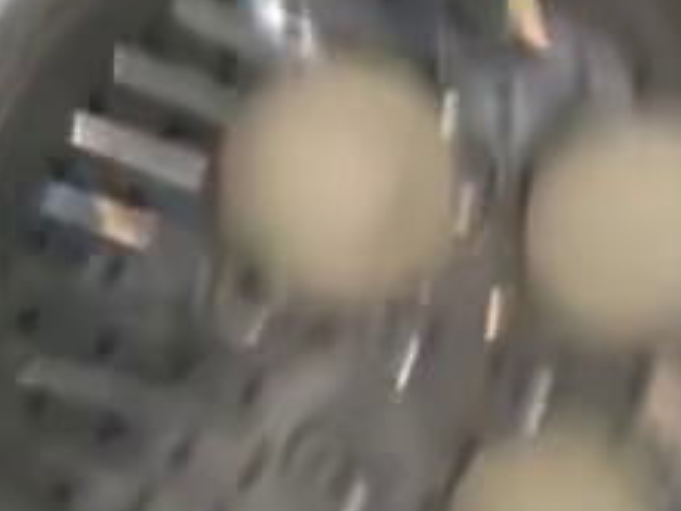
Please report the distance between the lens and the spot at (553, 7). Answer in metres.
0.355 m
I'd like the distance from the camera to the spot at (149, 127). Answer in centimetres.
31.3 cm
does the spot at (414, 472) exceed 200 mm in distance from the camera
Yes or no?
yes
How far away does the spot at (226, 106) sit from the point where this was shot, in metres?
0.321 m
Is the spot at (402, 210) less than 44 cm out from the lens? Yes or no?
yes
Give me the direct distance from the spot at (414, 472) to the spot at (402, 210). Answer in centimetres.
8.8 cm
